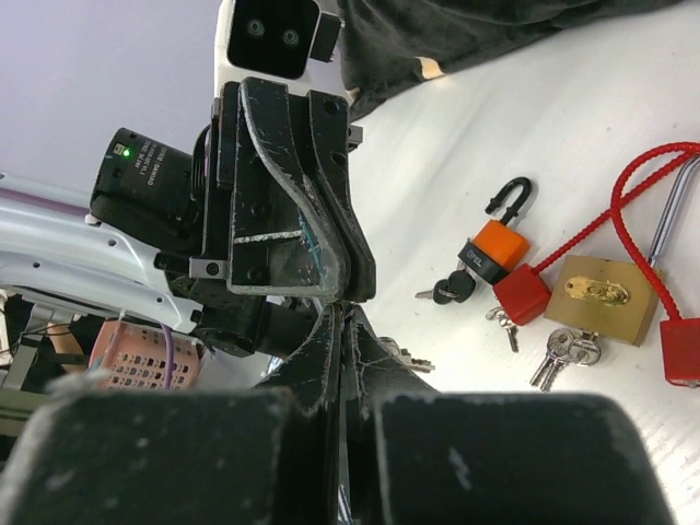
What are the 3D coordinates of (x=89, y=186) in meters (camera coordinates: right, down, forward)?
(-0.415, -0.123, 0.673)

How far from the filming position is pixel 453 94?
19.00 inches

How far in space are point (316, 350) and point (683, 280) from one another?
0.233 meters

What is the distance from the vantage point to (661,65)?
0.947 feet

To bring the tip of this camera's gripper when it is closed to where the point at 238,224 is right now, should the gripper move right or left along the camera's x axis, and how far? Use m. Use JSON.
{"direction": "left", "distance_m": 0.047}

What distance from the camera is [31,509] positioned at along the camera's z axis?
0.096ft

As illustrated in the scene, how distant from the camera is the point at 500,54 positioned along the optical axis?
1.410 feet

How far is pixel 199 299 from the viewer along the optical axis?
1.112 feet

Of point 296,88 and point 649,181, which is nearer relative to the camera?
point 296,88

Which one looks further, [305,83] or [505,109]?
[505,109]

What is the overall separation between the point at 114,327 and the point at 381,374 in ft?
3.339

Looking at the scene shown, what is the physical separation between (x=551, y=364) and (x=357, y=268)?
0.648 ft

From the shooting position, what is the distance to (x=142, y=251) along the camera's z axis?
1.076 ft

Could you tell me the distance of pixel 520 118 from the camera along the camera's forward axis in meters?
0.382

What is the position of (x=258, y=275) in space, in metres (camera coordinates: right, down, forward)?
(-0.041, 0.005, 0.191)

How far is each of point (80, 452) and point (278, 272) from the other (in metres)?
0.152

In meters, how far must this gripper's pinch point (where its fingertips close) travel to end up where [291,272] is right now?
0.033

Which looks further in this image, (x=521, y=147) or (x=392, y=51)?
(x=392, y=51)

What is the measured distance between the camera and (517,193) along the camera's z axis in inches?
13.89

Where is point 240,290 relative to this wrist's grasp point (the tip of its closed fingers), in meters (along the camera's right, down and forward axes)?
(-0.046, -0.005, 0.038)

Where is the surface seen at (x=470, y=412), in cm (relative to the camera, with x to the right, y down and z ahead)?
(1.0, 1.2, 3.4)

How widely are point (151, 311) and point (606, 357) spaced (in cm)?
39.7

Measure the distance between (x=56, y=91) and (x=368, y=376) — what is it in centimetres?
71.4

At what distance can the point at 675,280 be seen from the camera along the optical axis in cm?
23.6

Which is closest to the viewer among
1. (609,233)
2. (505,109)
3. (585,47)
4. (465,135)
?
(609,233)

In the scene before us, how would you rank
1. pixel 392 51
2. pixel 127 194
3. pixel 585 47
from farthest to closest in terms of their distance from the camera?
pixel 392 51 > pixel 585 47 > pixel 127 194

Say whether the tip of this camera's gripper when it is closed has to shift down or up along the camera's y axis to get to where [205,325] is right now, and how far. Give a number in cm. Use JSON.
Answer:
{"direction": "down", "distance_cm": 4.7}
